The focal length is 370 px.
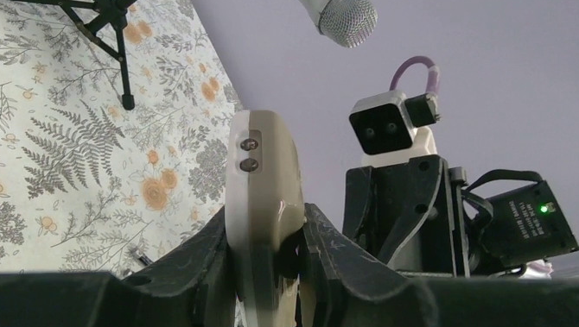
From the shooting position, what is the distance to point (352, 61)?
75.9cm

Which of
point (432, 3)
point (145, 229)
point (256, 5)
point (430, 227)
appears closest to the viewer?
point (430, 227)

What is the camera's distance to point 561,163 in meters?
0.710

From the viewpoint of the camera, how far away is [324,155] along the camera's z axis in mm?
839

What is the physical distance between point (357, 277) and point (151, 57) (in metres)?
0.605

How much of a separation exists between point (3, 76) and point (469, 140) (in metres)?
0.751

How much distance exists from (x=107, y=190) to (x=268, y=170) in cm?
39.0

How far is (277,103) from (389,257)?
0.659 meters

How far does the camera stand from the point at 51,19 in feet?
1.463

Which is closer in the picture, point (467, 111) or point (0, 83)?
point (0, 83)

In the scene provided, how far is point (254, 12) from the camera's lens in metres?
0.782

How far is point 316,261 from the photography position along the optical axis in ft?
0.292

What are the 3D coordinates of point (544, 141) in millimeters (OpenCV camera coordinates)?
(478, -42, 705)

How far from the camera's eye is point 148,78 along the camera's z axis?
1.879 ft

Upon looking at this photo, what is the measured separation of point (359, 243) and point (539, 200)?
0.150 metres

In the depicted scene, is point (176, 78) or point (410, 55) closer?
point (176, 78)

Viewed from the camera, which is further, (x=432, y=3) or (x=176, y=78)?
(x=432, y=3)

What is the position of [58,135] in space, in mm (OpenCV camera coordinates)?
(-256, -31, 401)

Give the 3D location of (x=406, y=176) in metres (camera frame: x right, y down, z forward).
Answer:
(0.080, 0.009, 0.257)

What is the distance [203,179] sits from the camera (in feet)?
1.993

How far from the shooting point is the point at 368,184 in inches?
10.39

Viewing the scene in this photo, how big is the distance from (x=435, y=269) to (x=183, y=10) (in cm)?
70.0

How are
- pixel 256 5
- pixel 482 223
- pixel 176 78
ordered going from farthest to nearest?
pixel 256 5 → pixel 176 78 → pixel 482 223
